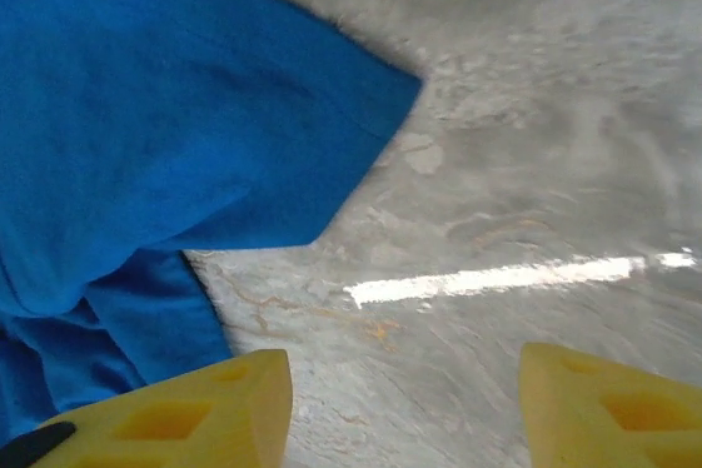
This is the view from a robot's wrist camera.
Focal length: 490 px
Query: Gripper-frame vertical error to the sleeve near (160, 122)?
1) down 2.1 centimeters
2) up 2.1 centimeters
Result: 2) up 2.1 centimeters
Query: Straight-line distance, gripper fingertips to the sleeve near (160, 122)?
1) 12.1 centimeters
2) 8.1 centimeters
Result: 1) 12.1 centimeters
